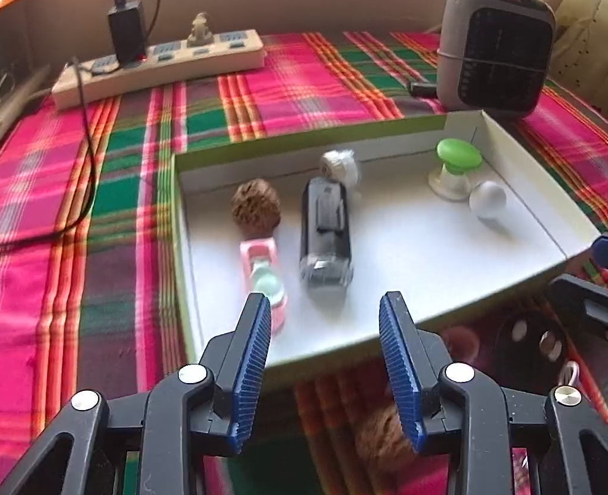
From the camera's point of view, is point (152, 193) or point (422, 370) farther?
point (152, 193)

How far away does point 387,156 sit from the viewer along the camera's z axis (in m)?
0.266

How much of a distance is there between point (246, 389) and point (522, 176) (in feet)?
0.805

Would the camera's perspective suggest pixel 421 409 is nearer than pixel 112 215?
Yes

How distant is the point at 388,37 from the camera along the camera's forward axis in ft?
1.555

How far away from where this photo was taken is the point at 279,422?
15.3cm

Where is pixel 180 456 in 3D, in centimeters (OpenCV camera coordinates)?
(-2.3, 3.9, 5.7)

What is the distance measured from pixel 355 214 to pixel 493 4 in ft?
0.727

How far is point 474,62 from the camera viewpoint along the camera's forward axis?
0.889ft

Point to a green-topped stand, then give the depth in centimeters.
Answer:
(457, 167), 22.2 centimeters

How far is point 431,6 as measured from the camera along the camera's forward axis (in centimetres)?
50.2

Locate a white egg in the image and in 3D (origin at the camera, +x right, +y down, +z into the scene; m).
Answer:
(486, 199), at (0.120, -0.030, 0.219)

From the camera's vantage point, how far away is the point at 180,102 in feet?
1.083

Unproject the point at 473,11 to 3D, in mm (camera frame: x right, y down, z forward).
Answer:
(142, -195, 238)

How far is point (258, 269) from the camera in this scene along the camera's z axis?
17.6 centimetres

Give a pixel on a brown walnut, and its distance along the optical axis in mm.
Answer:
(255, 206), 203 mm

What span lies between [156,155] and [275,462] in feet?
0.773

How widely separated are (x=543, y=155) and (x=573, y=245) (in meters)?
0.129

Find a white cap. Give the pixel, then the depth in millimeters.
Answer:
(340, 164), 223 millimeters

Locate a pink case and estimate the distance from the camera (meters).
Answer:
(264, 275), 0.175 meters

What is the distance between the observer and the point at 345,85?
1.162 feet

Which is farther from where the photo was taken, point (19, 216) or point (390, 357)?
point (19, 216)
